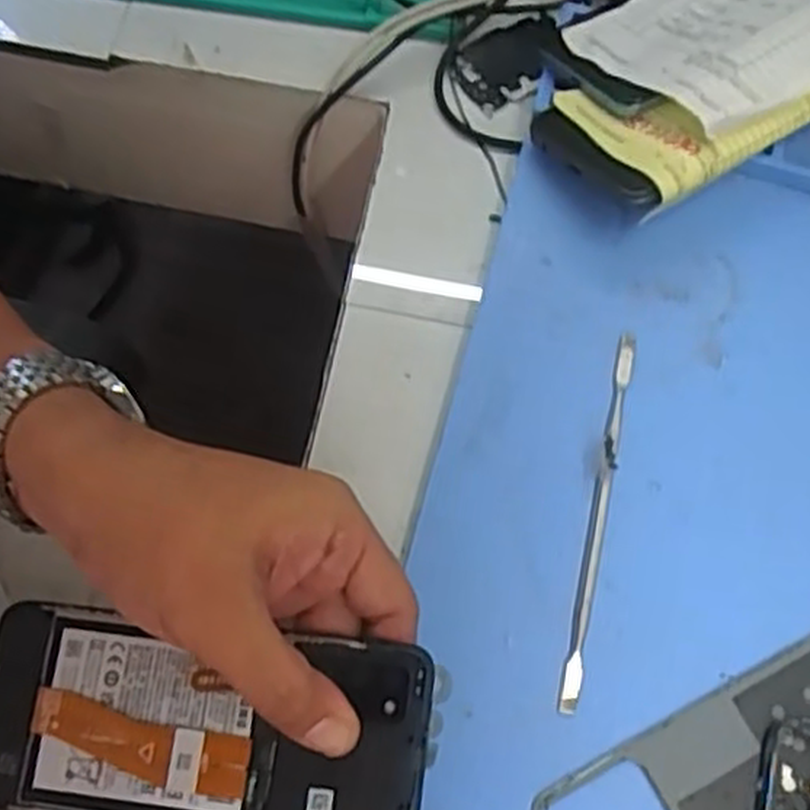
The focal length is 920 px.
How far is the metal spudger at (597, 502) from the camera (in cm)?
36.0
